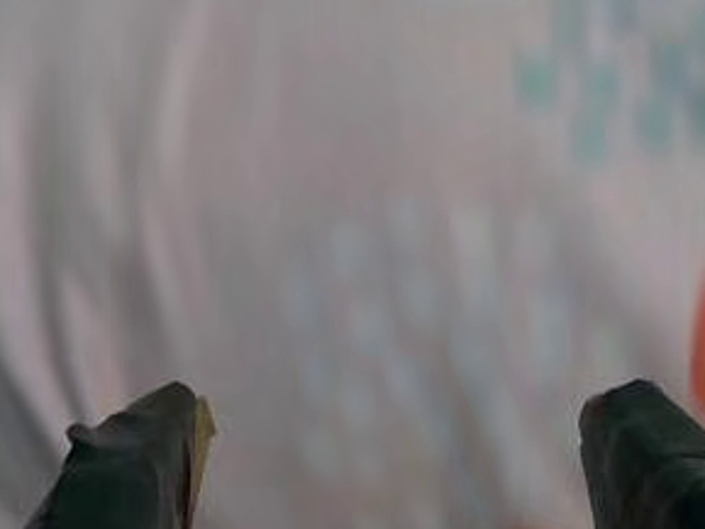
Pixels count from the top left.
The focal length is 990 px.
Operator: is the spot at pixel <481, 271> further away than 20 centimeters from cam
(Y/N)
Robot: N
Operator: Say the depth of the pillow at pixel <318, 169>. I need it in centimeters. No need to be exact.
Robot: 18
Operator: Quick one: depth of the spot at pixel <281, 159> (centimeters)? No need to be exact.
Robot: 18
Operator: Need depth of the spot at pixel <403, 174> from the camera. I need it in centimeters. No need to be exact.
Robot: 18
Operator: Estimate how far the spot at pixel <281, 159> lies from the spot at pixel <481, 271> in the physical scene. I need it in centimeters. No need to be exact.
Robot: 4
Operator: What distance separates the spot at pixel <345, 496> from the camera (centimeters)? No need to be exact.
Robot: 17
